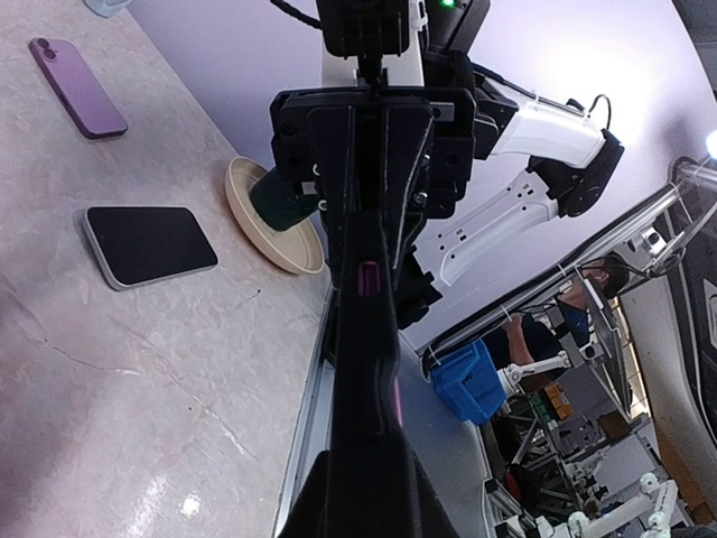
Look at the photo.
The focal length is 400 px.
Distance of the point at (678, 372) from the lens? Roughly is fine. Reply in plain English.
Looking through the camera, the point at (678, 372) is about 3589 millimeters away.

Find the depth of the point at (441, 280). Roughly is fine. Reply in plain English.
The camera sees the point at (441, 280) at a depth of 501 millimeters.

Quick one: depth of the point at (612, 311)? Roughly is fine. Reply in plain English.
The distance between the lens and the point at (612, 311) is 611 millimeters.

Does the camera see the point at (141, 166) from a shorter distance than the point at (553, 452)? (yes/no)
Yes.

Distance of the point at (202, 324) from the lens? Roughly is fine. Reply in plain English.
The point at (202, 324) lies at roughly 315 millimeters from the camera.

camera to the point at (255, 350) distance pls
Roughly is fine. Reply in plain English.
The point at (255, 350) is at a depth of 364 millimeters.

